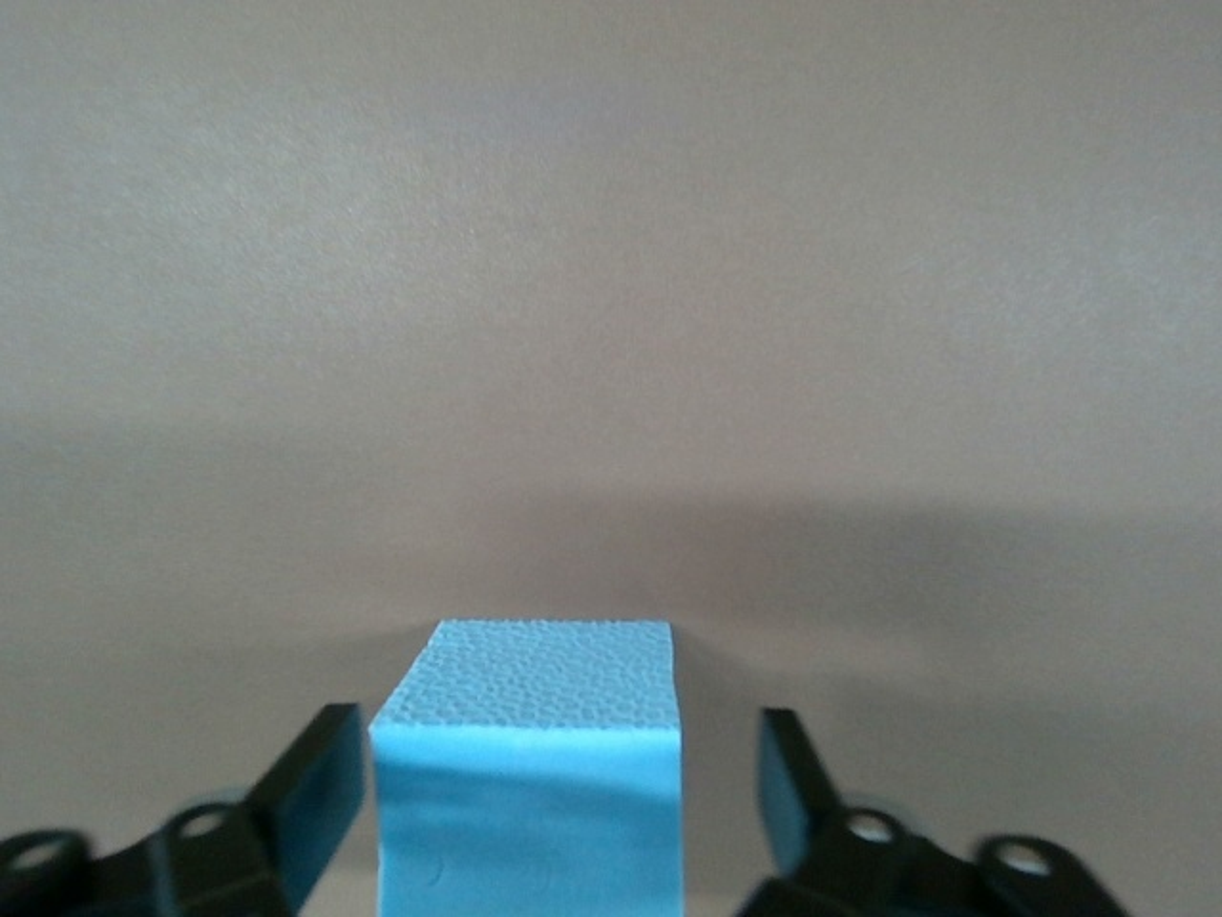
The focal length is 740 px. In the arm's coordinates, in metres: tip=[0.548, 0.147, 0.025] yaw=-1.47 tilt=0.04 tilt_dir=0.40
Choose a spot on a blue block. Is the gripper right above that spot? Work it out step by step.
Blue block: pixel (526, 765)
Where the gripper would land: (567, 730)
Gap right in the image: about -0.005 m
Gap up in the image: about 0.007 m (measured parallel to the ground, though from here the point appears below the landing spot)
Image right, in the arm's axes = (cos(yaw), sin(yaw)) = (cos(-1.47), sin(-1.47)) = (0.101, -0.995)
Image up, in the arm's axes = (-sin(yaw), cos(yaw)) = (0.995, 0.101)
Move = gap right * image right + gap up * image up = -0.005 * (0.101, -0.995) + 0.007 * (0.995, 0.101) = (0.006, 0.006) m
New position = tip + move = (0.548, 0.147) + (0.006, 0.006) = (0.554, 0.153) m
Distance to move = sqrt(0.006^2 + 0.006^2) = 0.008 m
Lined up (within 0.02 m)? 0.008 < 0.02, so yes
